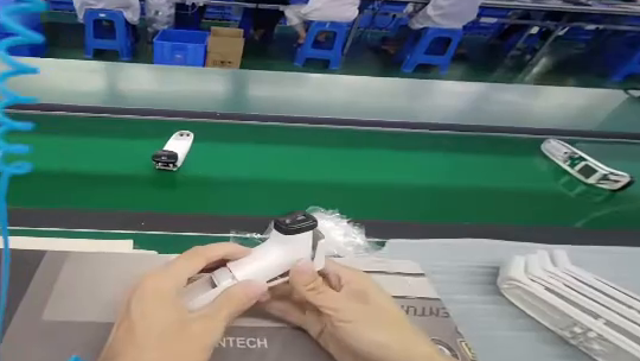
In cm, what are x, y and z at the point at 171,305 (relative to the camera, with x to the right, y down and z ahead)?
(-9.2, 10.7, 22.2)

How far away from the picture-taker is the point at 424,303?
393 millimetres

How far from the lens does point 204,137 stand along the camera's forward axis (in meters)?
0.594

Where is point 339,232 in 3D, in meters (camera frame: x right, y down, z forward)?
(0.017, 0.070, 0.406)

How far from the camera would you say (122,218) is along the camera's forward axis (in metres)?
0.383

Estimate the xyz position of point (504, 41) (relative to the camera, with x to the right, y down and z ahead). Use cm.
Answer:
(236.2, -248.7, 599.5)

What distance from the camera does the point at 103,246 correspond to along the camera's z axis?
1.090 feet

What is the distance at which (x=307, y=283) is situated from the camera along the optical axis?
0.907ft

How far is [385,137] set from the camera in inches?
28.15

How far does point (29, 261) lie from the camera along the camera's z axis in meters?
0.292

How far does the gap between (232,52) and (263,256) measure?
10.257 ft

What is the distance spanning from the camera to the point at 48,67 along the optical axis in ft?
8.980

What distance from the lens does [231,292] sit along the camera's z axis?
0.848ft

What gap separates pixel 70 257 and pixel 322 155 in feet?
1.509
